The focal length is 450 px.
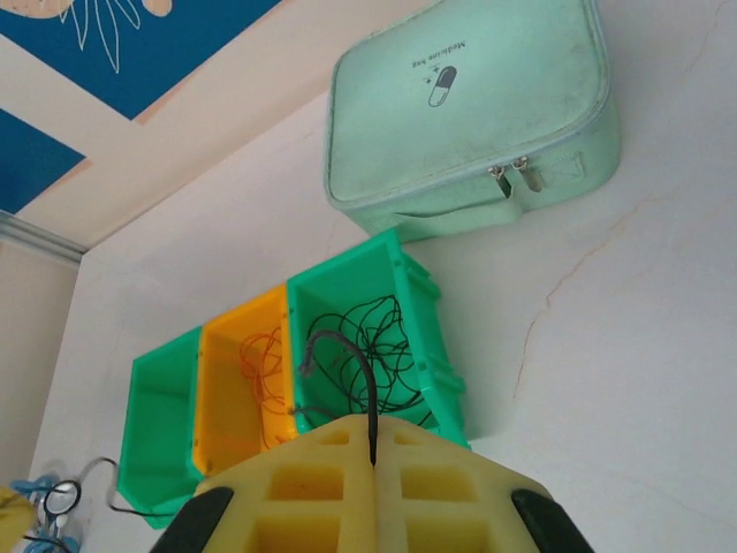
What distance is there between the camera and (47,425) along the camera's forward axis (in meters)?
0.74

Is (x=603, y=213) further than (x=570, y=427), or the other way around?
(x=603, y=213)

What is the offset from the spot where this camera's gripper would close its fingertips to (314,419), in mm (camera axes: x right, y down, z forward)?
(-43, 82, 270)

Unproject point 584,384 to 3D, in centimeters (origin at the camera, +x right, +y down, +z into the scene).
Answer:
(15.9, 7.8, 32.7)

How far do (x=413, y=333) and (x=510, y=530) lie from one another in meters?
0.28

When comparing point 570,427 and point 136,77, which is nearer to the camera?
point 570,427

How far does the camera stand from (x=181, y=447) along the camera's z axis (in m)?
0.53

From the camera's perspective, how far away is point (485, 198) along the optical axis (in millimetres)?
372

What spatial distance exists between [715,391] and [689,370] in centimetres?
1.8

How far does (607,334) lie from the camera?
0.33m

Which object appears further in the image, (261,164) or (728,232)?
(261,164)

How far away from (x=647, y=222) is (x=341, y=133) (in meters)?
0.28

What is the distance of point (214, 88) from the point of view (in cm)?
65.5

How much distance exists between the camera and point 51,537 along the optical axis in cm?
57.5

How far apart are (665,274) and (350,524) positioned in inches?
13.68

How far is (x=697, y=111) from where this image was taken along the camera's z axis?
1.159ft

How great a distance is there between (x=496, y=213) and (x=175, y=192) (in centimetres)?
62.2

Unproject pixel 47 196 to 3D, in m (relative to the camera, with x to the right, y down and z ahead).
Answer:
(-0.586, -0.147, 0.825)

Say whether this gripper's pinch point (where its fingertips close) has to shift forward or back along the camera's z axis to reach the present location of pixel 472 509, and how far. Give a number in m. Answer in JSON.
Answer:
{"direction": "back", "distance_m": 0.035}

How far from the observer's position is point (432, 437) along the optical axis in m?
0.08

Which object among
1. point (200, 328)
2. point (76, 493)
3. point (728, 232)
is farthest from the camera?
point (76, 493)

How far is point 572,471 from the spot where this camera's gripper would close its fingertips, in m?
0.28

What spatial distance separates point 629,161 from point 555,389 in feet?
0.65

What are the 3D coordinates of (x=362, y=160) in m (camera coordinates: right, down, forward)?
(-0.004, -0.108, 0.421)

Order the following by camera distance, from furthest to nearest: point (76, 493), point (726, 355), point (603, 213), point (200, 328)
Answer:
point (76, 493) → point (200, 328) → point (603, 213) → point (726, 355)

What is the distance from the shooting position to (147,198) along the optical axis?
850 millimetres

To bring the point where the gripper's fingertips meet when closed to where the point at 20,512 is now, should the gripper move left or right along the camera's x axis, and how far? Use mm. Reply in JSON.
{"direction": "left", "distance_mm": 212}
